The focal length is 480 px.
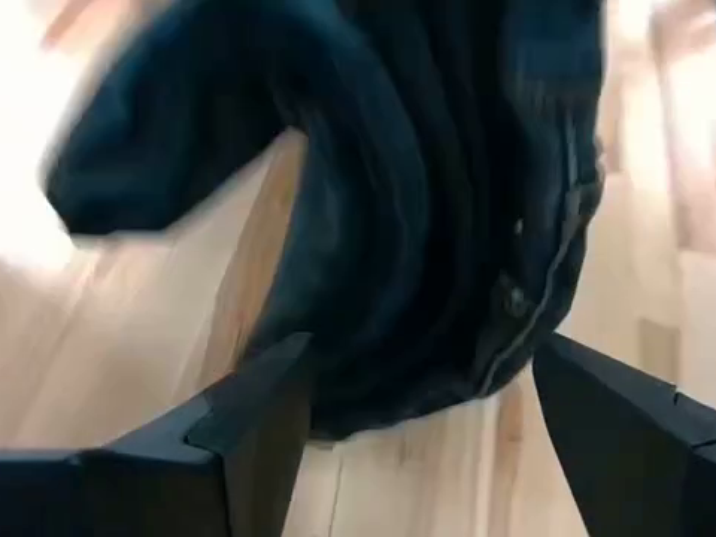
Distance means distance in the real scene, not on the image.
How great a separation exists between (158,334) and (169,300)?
0.071ft

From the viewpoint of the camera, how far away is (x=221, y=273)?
11.95 inches

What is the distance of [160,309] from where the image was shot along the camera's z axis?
287 mm

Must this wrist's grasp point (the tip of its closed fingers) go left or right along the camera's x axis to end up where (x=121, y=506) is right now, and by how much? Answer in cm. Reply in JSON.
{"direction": "left", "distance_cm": 3.5}

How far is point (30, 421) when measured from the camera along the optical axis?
251 mm

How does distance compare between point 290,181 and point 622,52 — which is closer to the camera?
point 290,181

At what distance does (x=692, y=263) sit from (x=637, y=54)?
0.825 ft

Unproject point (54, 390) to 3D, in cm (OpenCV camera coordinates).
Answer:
(-15.8, 6.4, 25.9)

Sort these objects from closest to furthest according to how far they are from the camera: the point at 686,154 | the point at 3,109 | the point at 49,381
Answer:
the point at 49,381, the point at 3,109, the point at 686,154

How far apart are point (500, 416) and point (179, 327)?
19.7 centimetres

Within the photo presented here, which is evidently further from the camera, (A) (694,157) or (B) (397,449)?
(A) (694,157)

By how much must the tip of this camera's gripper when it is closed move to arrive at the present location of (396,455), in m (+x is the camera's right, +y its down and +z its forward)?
(0.006, 0.085, 0.160)

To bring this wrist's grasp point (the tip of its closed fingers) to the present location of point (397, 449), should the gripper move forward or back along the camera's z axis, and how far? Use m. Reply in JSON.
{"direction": "forward", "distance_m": 0.161}

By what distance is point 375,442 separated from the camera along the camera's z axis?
10.64 inches

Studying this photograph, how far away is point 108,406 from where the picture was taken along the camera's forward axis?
25.9 cm

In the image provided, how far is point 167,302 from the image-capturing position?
11.41 inches

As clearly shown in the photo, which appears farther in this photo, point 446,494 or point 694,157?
point 694,157

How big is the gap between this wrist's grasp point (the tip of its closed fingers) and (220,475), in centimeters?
6.1

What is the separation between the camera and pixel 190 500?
5.1 centimetres

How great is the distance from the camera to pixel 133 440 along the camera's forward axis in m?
0.062

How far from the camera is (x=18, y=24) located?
0.372m

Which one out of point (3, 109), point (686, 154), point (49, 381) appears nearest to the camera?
point (49, 381)

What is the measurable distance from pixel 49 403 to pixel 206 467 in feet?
0.820

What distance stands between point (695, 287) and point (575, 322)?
0.117 metres

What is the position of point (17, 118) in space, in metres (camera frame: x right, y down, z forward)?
(-0.227, -0.100, 0.333)

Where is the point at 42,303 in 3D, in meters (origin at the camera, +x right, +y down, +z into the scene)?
(-0.177, 0.020, 0.279)
